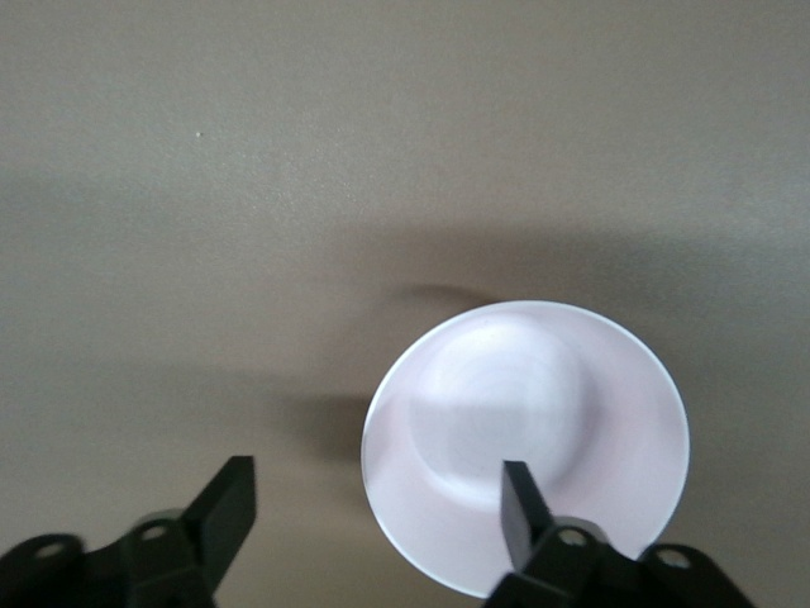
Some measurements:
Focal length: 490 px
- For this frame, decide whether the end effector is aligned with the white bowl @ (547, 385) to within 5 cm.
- no
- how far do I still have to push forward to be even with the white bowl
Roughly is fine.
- Looks like 6 cm.
